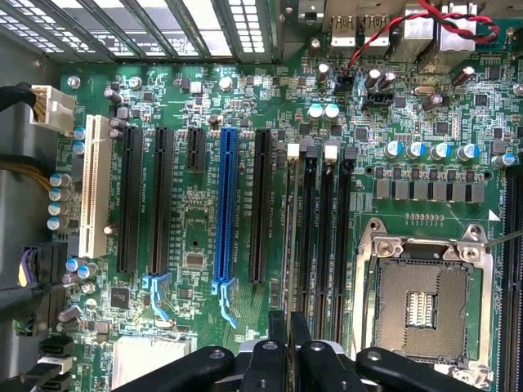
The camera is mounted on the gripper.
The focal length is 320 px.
Does the open metal processor socket located at (416, 298) or the spot at (445, 38) sit farther from the camera?
the open metal processor socket located at (416, 298)
please estimate depth for the ram located at (287, 246)
roughly 19.3 cm
Is the spot at (352, 60) further away from the camera than the spot at (142, 215)?
nope
Please report the distance between the lens and the spot at (292, 184).
roughly 19.3 cm
